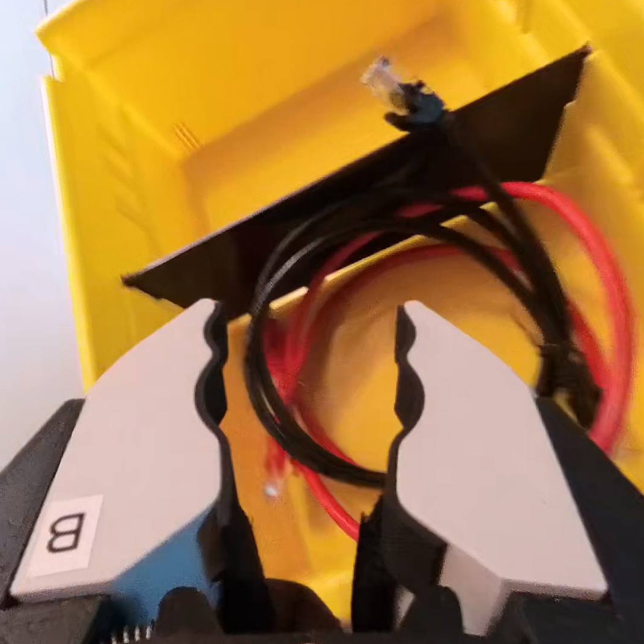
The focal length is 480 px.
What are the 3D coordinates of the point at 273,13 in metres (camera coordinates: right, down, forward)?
(-0.027, -0.165, 0.268)

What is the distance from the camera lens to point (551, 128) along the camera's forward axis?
0.676ft

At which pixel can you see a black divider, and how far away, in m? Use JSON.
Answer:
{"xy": [510, 122], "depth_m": 0.194}

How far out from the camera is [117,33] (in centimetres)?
25.4

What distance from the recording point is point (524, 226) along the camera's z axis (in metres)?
0.191

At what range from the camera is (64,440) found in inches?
3.20

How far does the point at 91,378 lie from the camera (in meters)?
0.164

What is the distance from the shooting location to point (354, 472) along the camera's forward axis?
7.98 inches

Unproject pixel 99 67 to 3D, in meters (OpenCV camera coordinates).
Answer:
(-0.120, -0.136, 0.264)

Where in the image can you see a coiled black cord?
(367,240)

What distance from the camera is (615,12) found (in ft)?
0.518

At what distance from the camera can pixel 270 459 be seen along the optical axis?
221 mm
